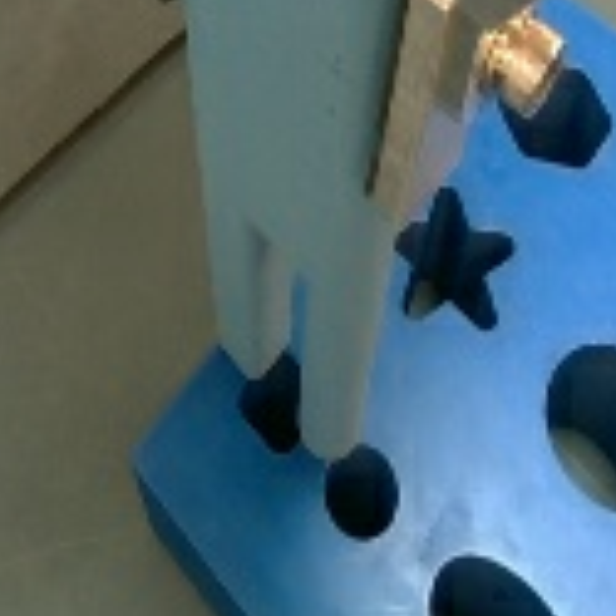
| less depth (the spot at pixel (352, 273) vs the spot at pixel (22, 268)) | the spot at pixel (352, 273) |
| the spot at pixel (386, 396) range from camera | 25.6 centimetres |
| the spot at pixel (91, 357) camera range | 31.2 centimetres |
